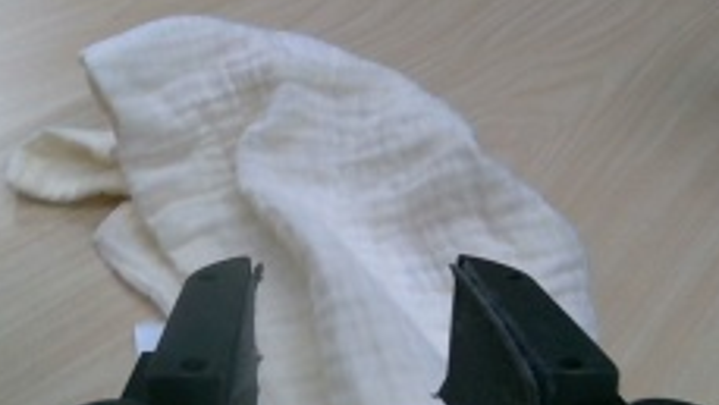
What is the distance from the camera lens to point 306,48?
24.7 cm

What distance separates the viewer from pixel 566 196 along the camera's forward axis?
322mm

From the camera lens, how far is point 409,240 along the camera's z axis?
0.228m

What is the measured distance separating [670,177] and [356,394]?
23.8cm

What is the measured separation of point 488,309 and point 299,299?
0.465 feet

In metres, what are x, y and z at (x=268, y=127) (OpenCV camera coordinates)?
(-0.032, -0.025, 0.235)

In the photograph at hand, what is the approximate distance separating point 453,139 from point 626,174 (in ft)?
0.479

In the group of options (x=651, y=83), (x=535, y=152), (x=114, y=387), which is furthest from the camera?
(x=651, y=83)

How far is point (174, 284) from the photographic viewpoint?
0.230 m

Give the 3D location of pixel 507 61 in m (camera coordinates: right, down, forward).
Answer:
(0.080, -0.077, 0.394)

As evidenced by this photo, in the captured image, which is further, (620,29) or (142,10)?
(620,29)

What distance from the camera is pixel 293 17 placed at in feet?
1.232

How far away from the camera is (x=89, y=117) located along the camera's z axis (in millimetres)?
282

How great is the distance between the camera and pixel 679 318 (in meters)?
0.284

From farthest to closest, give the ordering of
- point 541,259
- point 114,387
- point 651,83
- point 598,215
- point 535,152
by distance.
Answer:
point 651,83 → point 535,152 → point 598,215 → point 541,259 → point 114,387

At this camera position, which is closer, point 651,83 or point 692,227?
point 692,227

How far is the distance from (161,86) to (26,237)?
73 millimetres

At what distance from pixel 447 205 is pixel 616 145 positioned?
0.167 meters

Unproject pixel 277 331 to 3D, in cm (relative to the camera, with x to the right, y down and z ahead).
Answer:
(-2.8, 4.4, 22.8)

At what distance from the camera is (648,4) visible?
490 mm

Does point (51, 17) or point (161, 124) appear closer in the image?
point (161, 124)

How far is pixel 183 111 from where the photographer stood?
231mm

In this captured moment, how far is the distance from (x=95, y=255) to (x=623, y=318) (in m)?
0.203
